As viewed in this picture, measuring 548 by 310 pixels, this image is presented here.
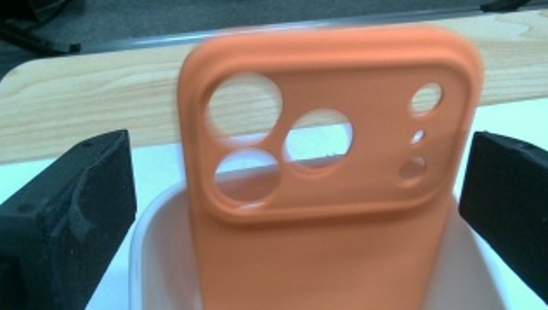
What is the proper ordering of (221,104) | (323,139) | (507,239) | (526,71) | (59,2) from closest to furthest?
(507,239), (323,139), (221,104), (526,71), (59,2)

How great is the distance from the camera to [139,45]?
1.166 metres

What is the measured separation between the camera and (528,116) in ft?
0.821

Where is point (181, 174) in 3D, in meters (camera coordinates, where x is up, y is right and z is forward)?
(-0.011, -0.055, 0.219)

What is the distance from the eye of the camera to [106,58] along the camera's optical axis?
0.284m

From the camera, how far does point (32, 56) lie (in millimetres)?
1106

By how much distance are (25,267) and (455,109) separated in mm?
91

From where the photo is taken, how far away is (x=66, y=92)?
26.6cm

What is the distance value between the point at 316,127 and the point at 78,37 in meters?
1.202

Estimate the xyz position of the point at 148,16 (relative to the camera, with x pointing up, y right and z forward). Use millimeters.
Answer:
(470, -426, 1242)

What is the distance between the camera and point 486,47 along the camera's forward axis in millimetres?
308

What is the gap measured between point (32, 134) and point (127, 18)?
1129 mm

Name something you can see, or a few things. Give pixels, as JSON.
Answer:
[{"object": "orange phone case", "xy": [330, 196]}, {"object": "white bin", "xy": [143, 239]}]

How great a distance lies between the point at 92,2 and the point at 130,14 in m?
0.153

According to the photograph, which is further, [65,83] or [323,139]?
[65,83]

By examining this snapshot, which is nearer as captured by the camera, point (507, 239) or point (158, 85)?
point (507, 239)

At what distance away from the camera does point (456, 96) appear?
0.291 ft

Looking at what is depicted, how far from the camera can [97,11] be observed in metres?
1.241
